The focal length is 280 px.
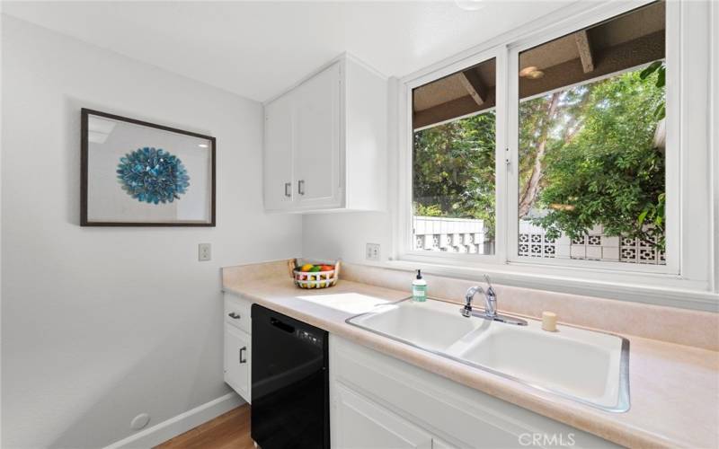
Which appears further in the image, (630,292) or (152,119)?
(152,119)

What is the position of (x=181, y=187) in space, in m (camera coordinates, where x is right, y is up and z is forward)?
(-1.07, 0.22, 1.72)

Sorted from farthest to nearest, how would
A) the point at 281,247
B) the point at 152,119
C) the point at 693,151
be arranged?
the point at 281,247
the point at 152,119
the point at 693,151

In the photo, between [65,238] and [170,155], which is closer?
[65,238]

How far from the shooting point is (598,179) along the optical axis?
1223mm

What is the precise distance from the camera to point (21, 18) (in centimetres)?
127

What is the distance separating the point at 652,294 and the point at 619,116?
0.72m

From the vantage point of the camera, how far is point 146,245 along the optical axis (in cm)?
160

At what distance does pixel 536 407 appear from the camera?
68cm

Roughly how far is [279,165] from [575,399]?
6.19 ft

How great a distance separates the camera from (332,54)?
1545 millimetres

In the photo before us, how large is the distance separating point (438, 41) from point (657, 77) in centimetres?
91

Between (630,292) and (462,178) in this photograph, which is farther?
(462,178)

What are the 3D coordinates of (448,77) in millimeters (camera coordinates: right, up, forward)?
(537, 883, 1711)

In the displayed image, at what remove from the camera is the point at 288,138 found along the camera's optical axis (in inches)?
75.5

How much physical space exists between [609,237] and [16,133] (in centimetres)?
261

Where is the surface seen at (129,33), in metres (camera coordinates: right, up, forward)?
(-1.10, 0.92, 1.37)

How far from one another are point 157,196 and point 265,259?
2.65ft

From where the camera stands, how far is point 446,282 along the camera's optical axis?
1.54 m

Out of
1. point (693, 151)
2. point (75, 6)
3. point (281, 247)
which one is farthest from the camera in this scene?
point (281, 247)

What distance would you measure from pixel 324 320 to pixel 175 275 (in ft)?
3.54

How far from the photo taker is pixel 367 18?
1.28m

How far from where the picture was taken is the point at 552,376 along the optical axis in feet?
3.45
